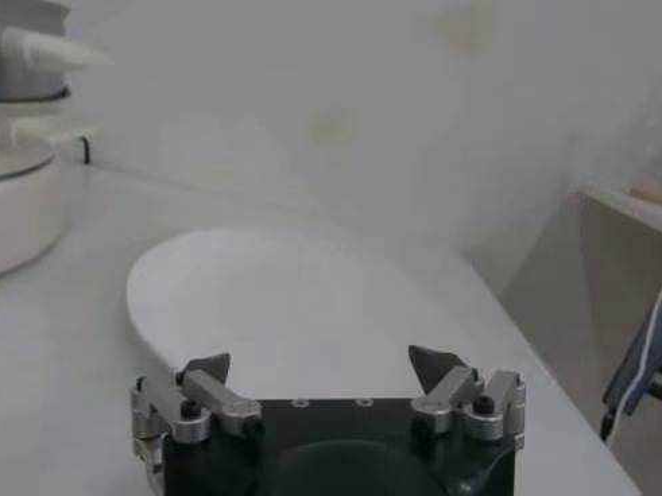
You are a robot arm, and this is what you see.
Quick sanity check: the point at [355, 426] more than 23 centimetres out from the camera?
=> Nope.
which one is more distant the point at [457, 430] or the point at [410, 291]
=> The point at [410, 291].
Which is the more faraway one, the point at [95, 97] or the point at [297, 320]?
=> The point at [95, 97].
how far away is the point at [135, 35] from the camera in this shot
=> 62.2 centimetres.
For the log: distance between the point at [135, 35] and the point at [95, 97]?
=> 11.0 centimetres.
